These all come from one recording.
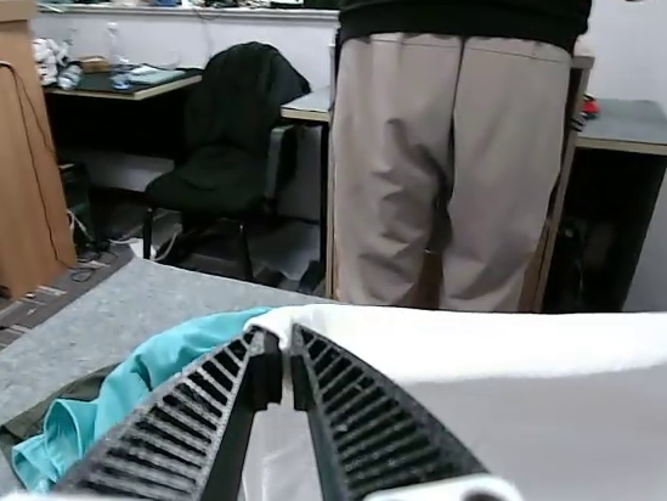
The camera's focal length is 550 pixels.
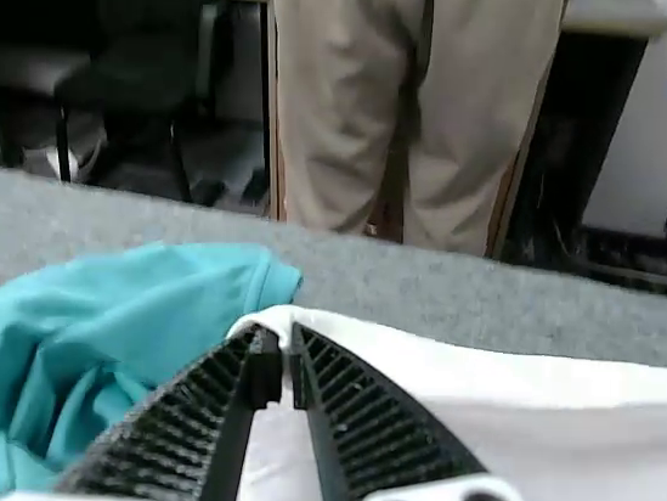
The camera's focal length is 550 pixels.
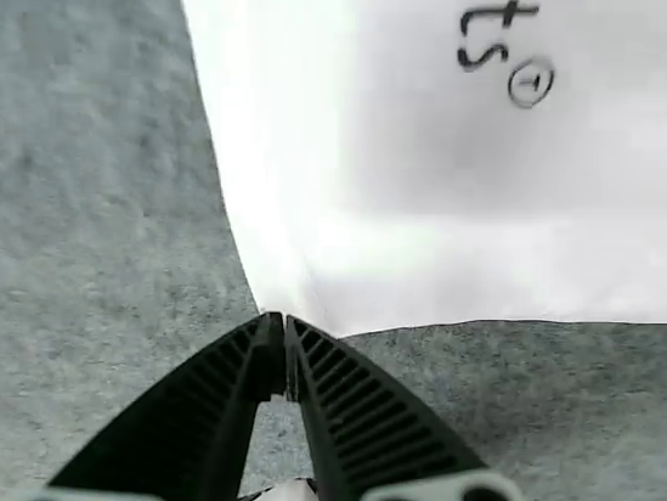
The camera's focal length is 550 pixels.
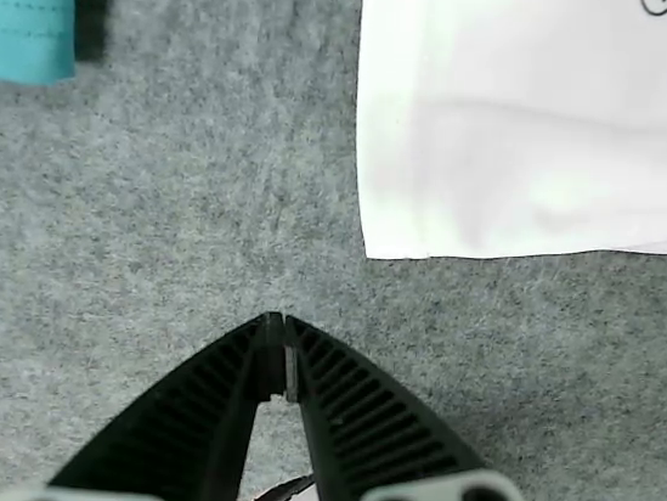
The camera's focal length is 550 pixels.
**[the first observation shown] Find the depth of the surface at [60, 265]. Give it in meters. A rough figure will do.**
~2.0 m.

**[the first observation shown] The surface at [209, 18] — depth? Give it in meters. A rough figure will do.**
~2.0 m.

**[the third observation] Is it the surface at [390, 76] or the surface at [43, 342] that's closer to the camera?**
The surface at [390, 76].

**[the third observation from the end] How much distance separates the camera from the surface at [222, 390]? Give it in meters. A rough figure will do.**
~0.1 m.

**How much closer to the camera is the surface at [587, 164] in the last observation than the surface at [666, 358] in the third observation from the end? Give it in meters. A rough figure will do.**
0.2 m.

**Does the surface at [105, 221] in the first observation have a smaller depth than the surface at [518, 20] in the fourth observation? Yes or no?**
No.

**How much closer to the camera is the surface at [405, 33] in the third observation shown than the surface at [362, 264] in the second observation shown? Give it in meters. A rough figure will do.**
0.3 m.

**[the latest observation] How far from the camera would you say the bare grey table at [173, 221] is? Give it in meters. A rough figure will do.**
~0.2 m.

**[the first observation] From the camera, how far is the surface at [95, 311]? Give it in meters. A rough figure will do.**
~0.7 m.

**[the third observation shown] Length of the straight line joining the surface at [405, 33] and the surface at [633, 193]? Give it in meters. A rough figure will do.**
~0.1 m.

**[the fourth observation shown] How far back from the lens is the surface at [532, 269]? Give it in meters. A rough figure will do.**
~0.2 m.

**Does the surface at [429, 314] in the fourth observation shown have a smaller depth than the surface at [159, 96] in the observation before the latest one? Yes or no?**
No.

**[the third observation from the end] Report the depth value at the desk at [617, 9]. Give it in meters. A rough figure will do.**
~1.0 m.

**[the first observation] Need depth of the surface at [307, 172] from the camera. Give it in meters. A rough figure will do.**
~1.9 m.

